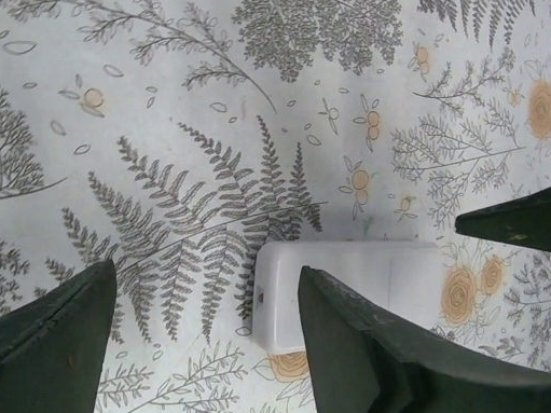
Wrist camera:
am i right that the surface at x=42, y=292 is further from camera than the surface at x=452, y=137
Reply YES or NO. NO
At what distance from the camera does the surface at x=360, y=170 appear, in centimetres? A rough figure will do. Digits only. 27
How much distance separates the camera from the surface at x=50, y=5, in centimetres? A rough figure will do. Digits only. 17
Is the surface at x=65, y=315 in front of the surface at x=77, y=255, as seen from the camera? Reply YES or NO. YES
Please tell me the depth of the surface at x=510, y=376 as seen from the camera. Use centimetres. A rough figure will do. Digits only. 7
How far is the surface at x=65, y=315 to the surface at x=77, y=255, in centimetres? A rough figure will do. Digits only. 9
What distance separates the surface at x=50, y=5 from the surface at x=452, y=137, in centimetres? A rough figure will do. Digits only. 26
Now find how far the surface at x=510, y=376 is from the surface at x=360, y=170. Use centimetres. A rough figure will do. Digits only. 21
